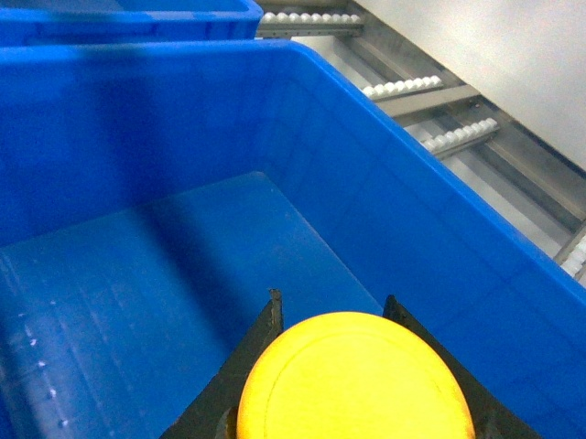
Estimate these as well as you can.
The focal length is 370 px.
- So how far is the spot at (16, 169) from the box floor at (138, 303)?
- about 14 centimeters
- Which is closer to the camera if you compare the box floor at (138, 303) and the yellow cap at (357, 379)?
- the yellow cap
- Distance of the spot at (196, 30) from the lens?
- about 33 centimeters
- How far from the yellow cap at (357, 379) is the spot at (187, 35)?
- about 35 centimeters
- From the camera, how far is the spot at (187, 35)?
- about 32 centimeters
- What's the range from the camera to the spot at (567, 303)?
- about 23 centimeters
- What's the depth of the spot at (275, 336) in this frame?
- about 8 centimeters
